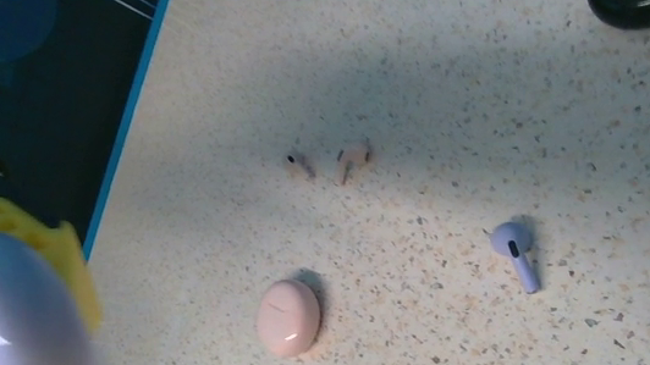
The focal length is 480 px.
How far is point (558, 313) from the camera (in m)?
0.196
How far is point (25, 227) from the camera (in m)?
0.141
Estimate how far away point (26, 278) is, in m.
0.097
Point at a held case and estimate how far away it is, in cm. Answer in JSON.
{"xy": [6, 320], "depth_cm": 9.4}
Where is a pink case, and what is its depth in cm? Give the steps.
Position in the image: (288, 316)
Edge pixels: (289, 280), (289, 357)
Apparent size = 357 - 280 = 77 px
Physical size: about 4.8 cm
Distance = focal length * physical size / apparent size = 480 * 4.8 / 77 = 29.9 cm
